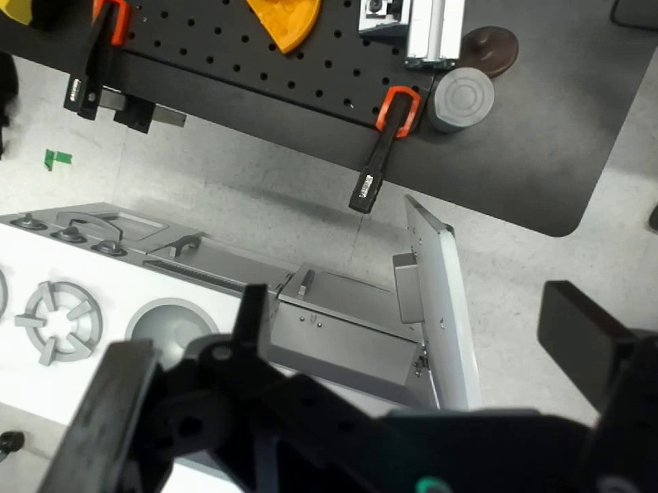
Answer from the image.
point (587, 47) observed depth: 422 mm.
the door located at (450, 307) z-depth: 341 mm.
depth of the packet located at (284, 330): No packet in this image.
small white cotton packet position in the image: Small white cotton packet not visible.
